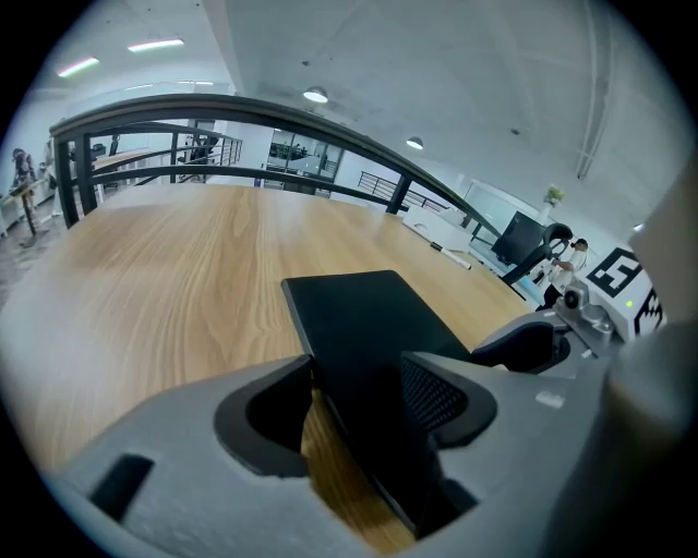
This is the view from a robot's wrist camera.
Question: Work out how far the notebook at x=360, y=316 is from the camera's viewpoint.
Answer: 12.5 centimetres

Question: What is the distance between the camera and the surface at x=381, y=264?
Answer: 27.4 centimetres

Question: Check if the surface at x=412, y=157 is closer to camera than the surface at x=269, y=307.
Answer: No

